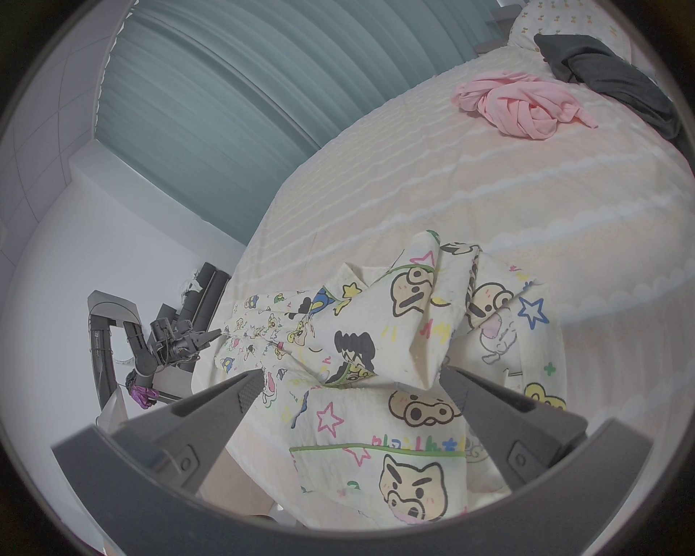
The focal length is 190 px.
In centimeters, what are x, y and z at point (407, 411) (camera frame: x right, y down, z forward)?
(3.9, 8.6, 10.2)

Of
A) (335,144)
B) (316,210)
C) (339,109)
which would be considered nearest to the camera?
(316,210)

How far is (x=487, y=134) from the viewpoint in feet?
0.682

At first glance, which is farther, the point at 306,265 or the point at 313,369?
the point at 306,265

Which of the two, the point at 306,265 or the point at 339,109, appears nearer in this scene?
the point at 306,265

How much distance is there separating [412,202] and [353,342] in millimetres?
216

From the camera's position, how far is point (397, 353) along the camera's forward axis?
0.313 feet

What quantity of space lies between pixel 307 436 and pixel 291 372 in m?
0.084

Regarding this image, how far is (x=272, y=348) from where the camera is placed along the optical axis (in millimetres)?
269

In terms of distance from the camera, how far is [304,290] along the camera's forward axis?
1.053 ft

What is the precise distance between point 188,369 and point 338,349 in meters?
2.235

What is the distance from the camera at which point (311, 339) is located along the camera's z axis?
0.223 m

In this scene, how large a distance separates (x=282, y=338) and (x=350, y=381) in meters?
0.136

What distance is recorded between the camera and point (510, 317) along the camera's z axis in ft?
0.370

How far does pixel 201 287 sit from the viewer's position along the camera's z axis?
5.711ft

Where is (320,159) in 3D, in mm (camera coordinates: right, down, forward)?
(-142, -627, 881)

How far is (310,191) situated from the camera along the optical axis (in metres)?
0.641

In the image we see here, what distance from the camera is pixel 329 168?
637mm

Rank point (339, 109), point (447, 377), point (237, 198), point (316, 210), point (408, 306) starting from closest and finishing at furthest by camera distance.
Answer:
1. point (447, 377)
2. point (408, 306)
3. point (316, 210)
4. point (339, 109)
5. point (237, 198)

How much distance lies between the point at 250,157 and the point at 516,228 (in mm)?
1802

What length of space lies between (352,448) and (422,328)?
10.2cm

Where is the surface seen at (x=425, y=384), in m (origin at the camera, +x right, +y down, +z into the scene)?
(0.042, 0.057, 0.088)

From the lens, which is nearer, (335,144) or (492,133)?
(492,133)
